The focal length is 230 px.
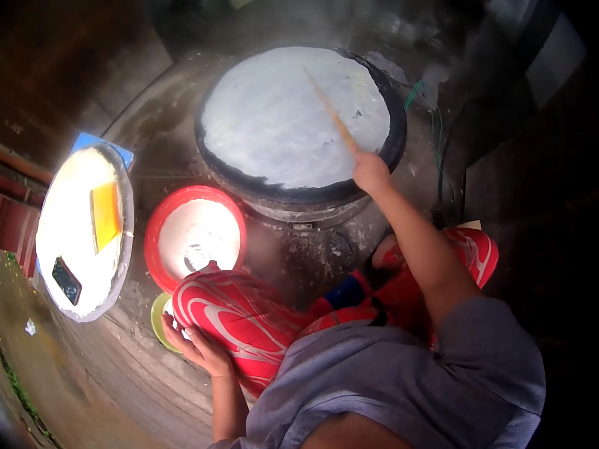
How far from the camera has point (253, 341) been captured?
0.36m

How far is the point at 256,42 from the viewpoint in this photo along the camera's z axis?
1024 millimetres

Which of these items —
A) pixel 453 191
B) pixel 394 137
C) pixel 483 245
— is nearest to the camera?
pixel 483 245

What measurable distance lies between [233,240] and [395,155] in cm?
54.2

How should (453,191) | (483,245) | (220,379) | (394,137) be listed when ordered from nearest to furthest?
(220,379) → (483,245) → (394,137) → (453,191)

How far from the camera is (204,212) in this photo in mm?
736

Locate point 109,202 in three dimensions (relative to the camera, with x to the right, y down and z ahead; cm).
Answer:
(-50.3, -5.3, 45.7)

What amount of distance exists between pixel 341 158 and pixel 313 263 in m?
0.38

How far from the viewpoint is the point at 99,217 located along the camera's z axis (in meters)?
0.45

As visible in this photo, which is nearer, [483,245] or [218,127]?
[483,245]

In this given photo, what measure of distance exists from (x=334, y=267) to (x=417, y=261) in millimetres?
444

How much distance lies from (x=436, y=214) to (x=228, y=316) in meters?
0.83

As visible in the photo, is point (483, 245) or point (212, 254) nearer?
point (483, 245)

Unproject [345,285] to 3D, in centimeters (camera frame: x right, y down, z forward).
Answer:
(12.3, 15.9, 58.3)

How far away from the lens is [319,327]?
39.5cm

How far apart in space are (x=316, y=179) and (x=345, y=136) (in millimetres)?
134

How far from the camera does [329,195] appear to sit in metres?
0.51

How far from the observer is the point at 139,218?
790 mm

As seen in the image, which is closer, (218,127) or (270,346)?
(270,346)

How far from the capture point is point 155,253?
67.4 centimetres

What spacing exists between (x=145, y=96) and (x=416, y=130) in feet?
4.75

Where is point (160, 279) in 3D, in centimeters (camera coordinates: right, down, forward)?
(-43.9, 18.5, 62.7)

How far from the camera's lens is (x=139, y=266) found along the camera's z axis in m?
0.75
